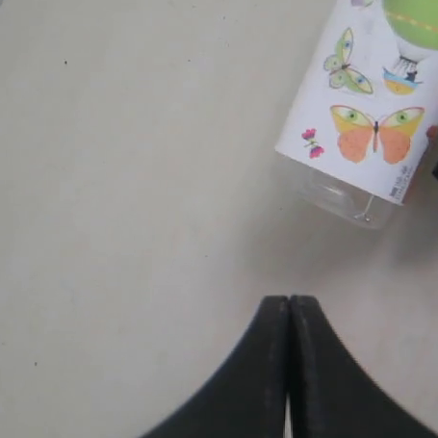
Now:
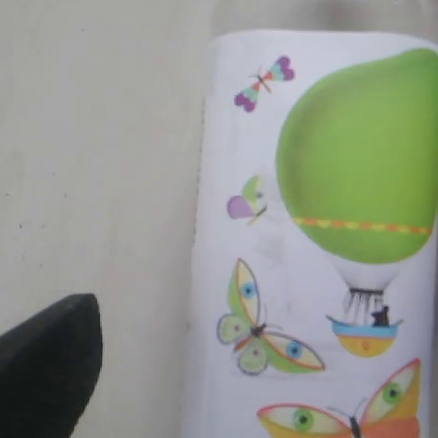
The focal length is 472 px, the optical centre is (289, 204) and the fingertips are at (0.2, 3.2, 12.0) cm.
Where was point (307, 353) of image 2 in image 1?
[366, 83]
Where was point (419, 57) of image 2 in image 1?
out of view
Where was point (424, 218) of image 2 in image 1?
out of view
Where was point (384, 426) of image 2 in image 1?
[391, 132]
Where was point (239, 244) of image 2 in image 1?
[351, 19]
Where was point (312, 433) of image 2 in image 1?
[353, 123]
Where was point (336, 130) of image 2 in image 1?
out of view
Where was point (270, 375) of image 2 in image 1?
[343, 90]
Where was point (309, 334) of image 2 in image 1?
[370, 74]
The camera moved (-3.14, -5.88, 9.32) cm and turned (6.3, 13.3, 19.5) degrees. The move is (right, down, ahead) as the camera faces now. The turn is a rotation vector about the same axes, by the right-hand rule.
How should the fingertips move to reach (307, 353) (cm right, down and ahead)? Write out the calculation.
In image 1: (366, 83)
Lens distortion: small
Corrected for the turn = (366, 83) rotated by (-6.3, -13.3, -19.5) degrees = (222, 137)
Shift in y = 137 − 353 = -216 px
Pixels from centre = 137 − 204 = -67 px
Depth = (focal length × move down − pixels from centre × move ahead) ÷ shift = (472 × (-5.88) − (-67) × 9.32) ÷ (-216) = (-2775.36 − (-624.44)) ÷ (-216) = -2150.92 ÷ (-216) = 10.0 cm
Right of the camera = (x − centre x) × depth ÷ focal length = (307 − 289) × 10.0 ÷ 472 = 0.4 cm
Down from the camera = (y − centre y) × depth ÷ focal length = (353 − 204) × 10.0 ÷ 472 = 3.2 cm
From the fingertips = (right, down, depth) − fingertips = (0.4, 3.2, 10.0) − (0.2, 3.2, 12.0) = (0.2, 0.0, -2.0) cm
Between the fingers? yes
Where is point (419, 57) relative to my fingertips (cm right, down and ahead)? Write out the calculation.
In image 1: out of view, so can't triangulate
Depth by eye ≈ 10.6 cm
Right of the camera = (x − centre x) × depth ÷ focal length = (419 − 289) × 10.6 ÷ 472 = 2.9 cm
Down from the camera = (y − centre y) × depth ÷ focal length = (57 − 204) × 10.6 ÷ 472 = -3.3 cm
From the fingertips = (right, down, depth) − fingertips = (2.9, -3.3, 10.6) − (0.2, 3.2, 12.0) = (2.7, -6.5, -1.4) cm
Between the fingers? no
